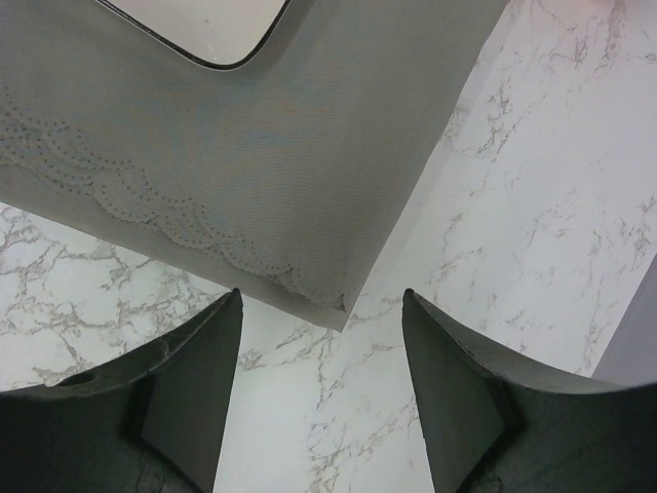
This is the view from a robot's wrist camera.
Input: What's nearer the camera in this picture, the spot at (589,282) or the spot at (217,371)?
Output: spot at (217,371)
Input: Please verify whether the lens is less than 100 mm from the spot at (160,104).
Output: no
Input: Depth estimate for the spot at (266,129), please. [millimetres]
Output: 220
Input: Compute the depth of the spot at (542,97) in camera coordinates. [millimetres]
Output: 286
